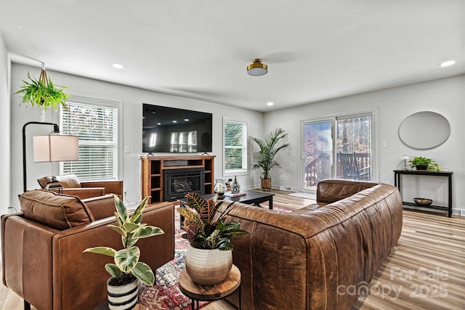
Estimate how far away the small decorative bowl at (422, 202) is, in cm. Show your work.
Endpoints: (413, 200), (432, 202)
Real size ≈ 33.2 cm
Size in pixels = √((432 - 413)² + (202 - 200)²) = 19 px
Focal length ≈ 230 px
Distance = focal length × real size / size in pixels = 230 × 33.2 / 19 = 401.9 cm
